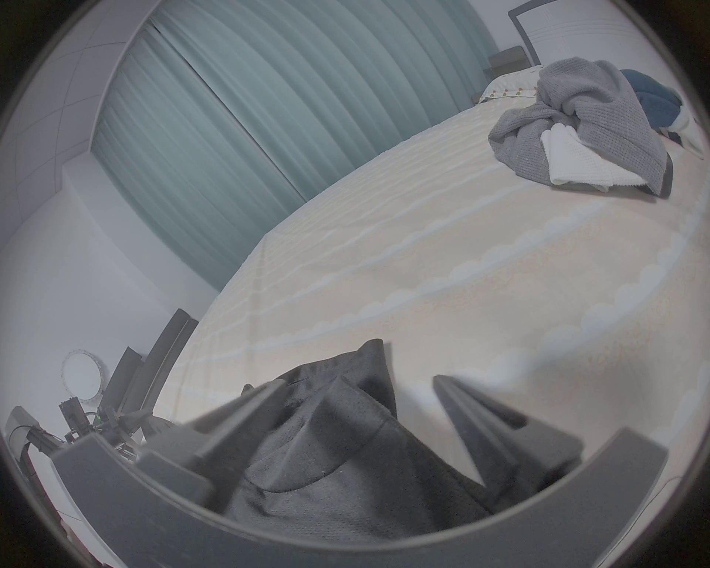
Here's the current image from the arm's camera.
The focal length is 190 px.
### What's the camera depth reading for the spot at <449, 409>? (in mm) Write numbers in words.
seventy-nine millimetres

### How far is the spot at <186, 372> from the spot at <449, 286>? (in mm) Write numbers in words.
six hundred thirty-two millimetres

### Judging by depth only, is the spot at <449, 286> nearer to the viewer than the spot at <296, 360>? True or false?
true

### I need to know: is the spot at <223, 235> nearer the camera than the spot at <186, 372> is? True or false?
false

